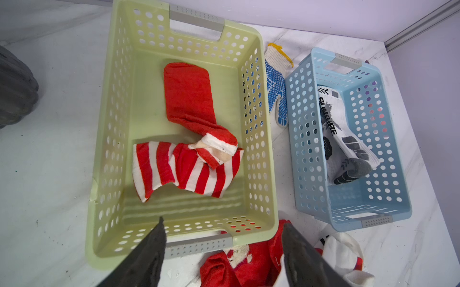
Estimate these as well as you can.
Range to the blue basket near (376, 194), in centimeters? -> ~35.5 centimeters
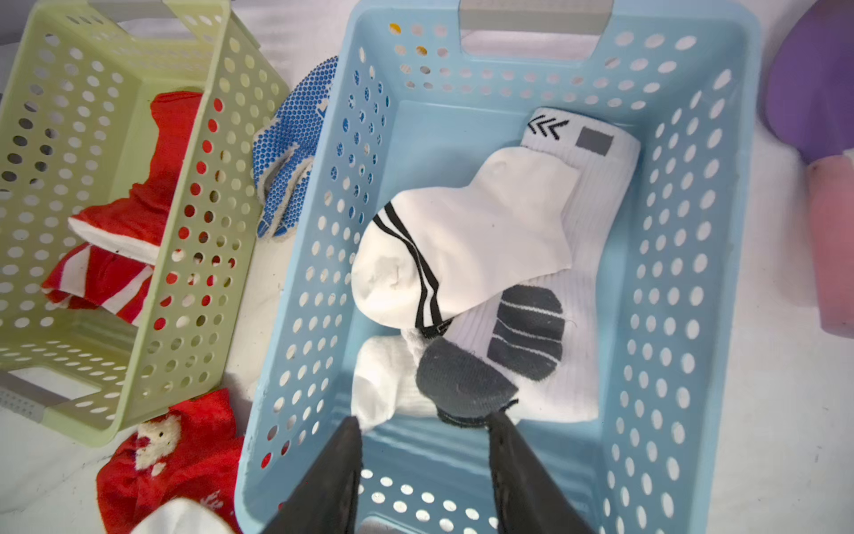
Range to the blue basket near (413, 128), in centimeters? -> ~25.2 centimeters
